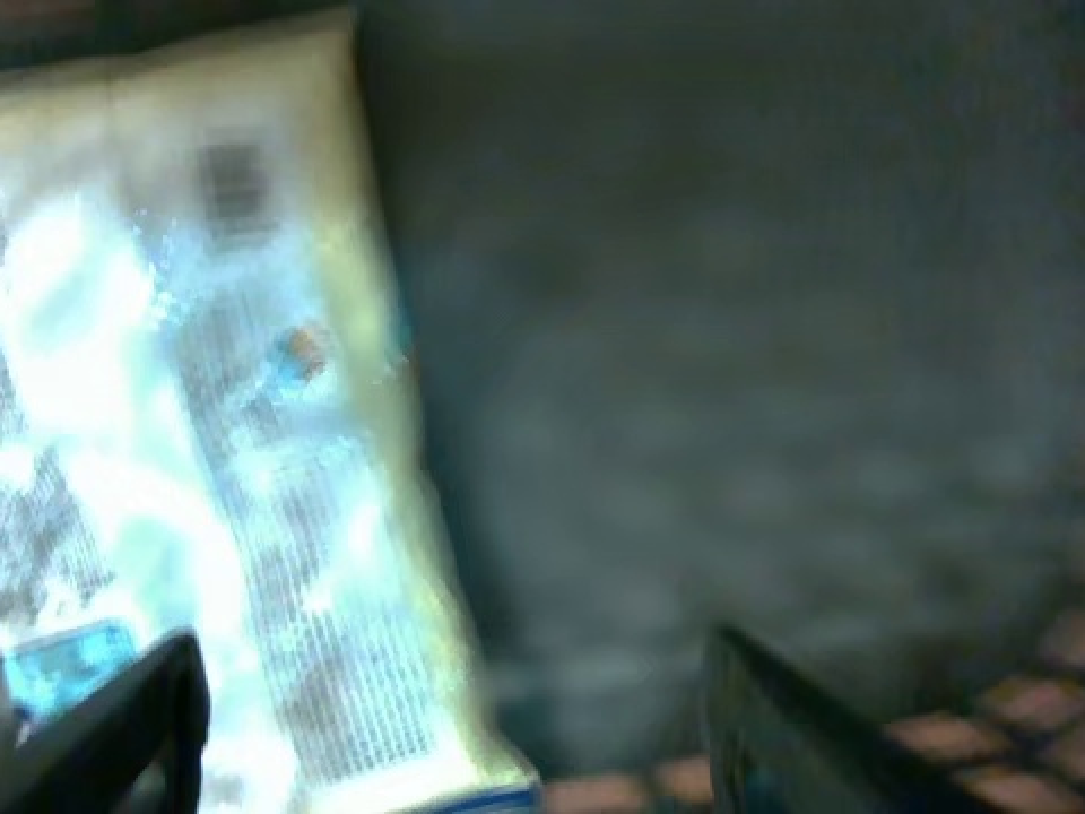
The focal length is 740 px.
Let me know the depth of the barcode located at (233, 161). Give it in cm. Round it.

approx. 19 cm

